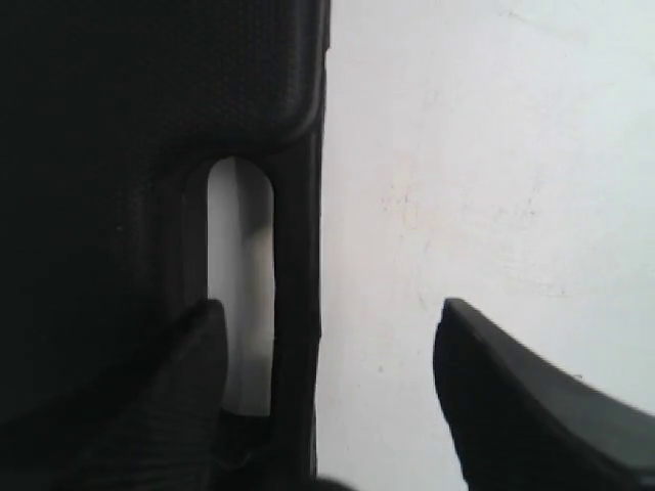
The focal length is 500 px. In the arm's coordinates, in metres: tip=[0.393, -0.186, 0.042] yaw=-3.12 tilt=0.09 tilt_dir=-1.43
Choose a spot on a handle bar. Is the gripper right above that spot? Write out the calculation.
Handle bar: pixel (294, 266)
Spot straight below the gripper: (331, 255)
Error right in the image ≈ -0.011 m
Error up in the image ≈ 0.014 m, after correcting for the viewing angle (in raw pixels, the point is below the landing spot)
Image right, in the arm's axes = (cos(yaw), sin(yaw)) = (cos(-3.12), sin(-3.12)) = (-1.000, -0.022)
Image up, in the arm's axes = (-sin(yaw), cos(yaw)) = (0.022, -1.000)
Move = error right · image right + error up · image up = -0.011 · (-1.000, -0.022) + 0.014 · (0.022, -1.000) = (0.011, -0.014) m
Target = tip + move = (0.393, -0.186) + (0.011, -0.014) = (0.404, -0.200) m
Length of the move = √(0.011² + (-0.014)²) = 0.018 m
Lined up (within 0.02 m)? 0.018 < 0.02, so yes
